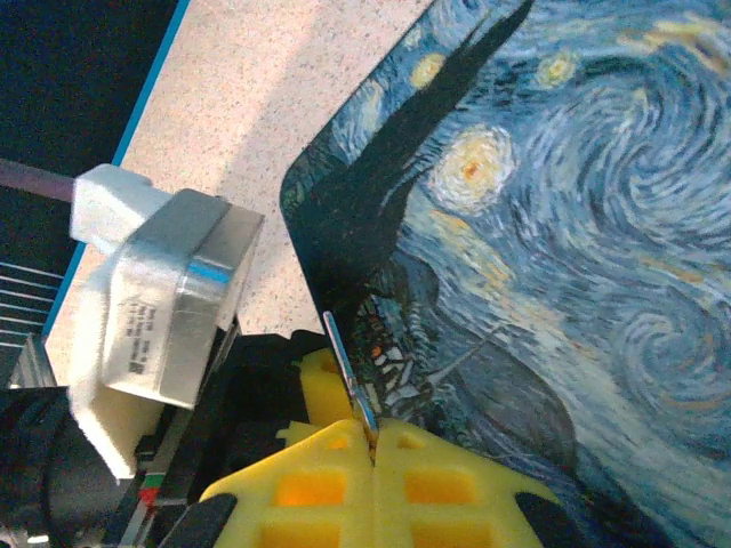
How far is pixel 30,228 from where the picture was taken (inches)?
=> 22.9
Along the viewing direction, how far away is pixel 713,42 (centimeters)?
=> 8.2
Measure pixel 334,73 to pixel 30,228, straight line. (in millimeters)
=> 513
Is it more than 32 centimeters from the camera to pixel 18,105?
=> yes
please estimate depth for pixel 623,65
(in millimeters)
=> 92
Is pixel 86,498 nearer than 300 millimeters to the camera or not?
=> yes
